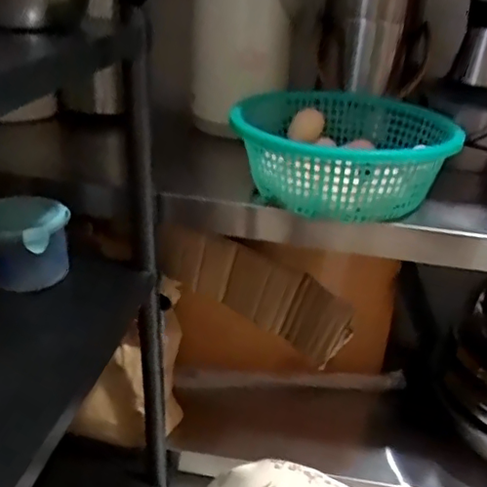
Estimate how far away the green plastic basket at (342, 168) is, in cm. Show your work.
Opposite edges: (233, 131), (464, 131)
Physical size ≈ 30.1 cm
Apparent size = 464 - 233 = 231 px
Focal length ≈ 570 px
Depth = focal length * physical size / apparent size = 570 * 30.1 / 231 = 74.3 cm
